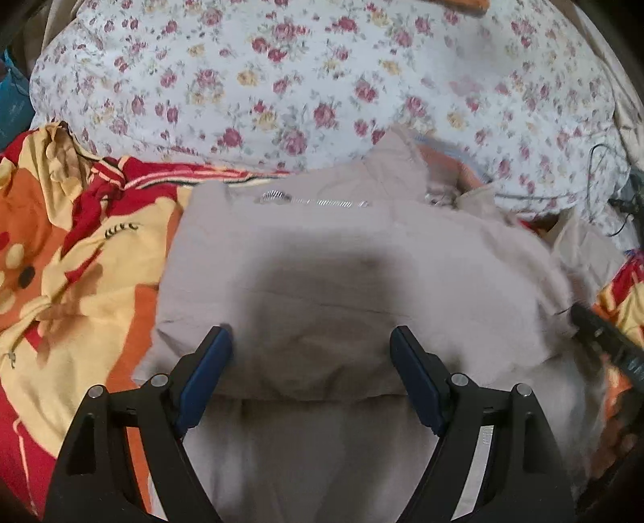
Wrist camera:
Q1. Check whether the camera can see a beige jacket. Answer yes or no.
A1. Yes.

